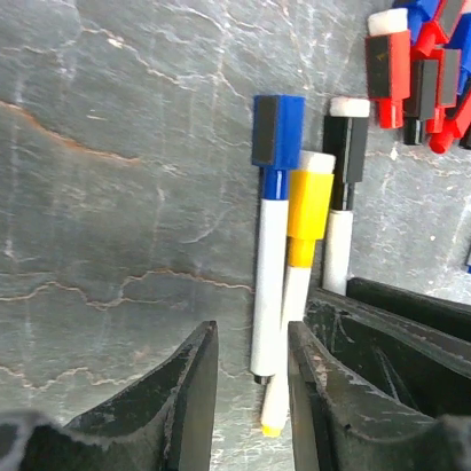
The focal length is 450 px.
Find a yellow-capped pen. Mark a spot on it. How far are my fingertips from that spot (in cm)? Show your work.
Where the fingertips would meet: pixel (250, 332), depth ≈ 14.9 cm
Yellow-capped pen: pixel (311, 186), depth ≈ 15.5 cm
Forward = object depth - fingertip depth = 15.5 - 14.9 = 0.6 cm
Right of the fingertips ≈ 2.1 cm
Down from the fingertips ≈ -5.0 cm
Total distance = √(forward² + right² + down²) = √(0.6² + 2.1² + (-5.0)²) = 5.5 cm
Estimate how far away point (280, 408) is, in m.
0.181
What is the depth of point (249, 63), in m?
0.140
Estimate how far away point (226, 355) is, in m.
0.166
